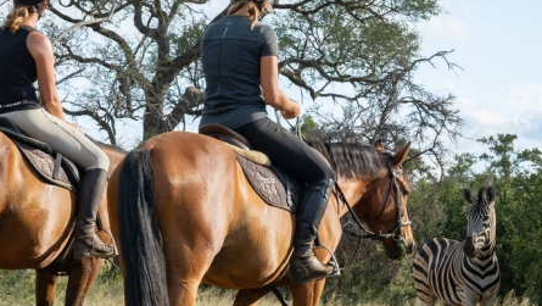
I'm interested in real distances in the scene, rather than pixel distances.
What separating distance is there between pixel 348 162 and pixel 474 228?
3900 millimetres

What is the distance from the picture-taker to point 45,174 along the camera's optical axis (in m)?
6.26

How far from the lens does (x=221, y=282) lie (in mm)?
5356

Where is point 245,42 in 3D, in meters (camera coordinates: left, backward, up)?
(0.17, -5.63, 0.73)

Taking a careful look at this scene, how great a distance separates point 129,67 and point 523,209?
1361cm

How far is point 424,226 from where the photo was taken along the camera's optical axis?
17.8 m

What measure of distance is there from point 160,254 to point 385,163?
9.88ft

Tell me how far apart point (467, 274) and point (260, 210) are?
5908 millimetres

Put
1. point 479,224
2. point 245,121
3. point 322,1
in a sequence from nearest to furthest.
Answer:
1. point 245,121
2. point 479,224
3. point 322,1

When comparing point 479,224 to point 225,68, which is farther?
point 479,224

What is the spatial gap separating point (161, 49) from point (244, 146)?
19.0m

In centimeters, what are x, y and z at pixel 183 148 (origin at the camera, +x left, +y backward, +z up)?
(50, -492, 3)

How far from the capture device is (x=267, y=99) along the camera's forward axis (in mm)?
5686

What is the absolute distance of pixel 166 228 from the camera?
472 cm

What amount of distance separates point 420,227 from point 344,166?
1138cm

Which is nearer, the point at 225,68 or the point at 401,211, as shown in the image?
the point at 225,68

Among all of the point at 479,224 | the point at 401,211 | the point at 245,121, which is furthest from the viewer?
the point at 479,224

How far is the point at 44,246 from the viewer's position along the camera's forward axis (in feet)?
20.9

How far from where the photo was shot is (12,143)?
20.1 ft

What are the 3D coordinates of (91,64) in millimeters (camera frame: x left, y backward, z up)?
(4789, -22971, 2377)

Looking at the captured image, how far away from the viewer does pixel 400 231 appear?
727 centimetres

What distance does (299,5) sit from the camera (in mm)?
25353

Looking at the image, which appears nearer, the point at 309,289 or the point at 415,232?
the point at 309,289
